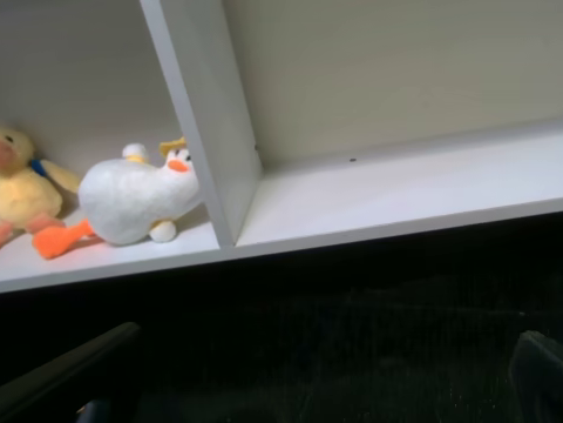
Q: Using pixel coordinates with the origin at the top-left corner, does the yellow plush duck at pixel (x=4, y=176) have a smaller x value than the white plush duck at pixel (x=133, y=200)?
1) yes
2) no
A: 1) yes
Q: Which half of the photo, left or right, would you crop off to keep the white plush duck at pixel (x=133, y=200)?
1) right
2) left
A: 1) right
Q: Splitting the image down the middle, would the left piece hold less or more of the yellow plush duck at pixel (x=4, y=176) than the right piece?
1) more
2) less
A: 1) more
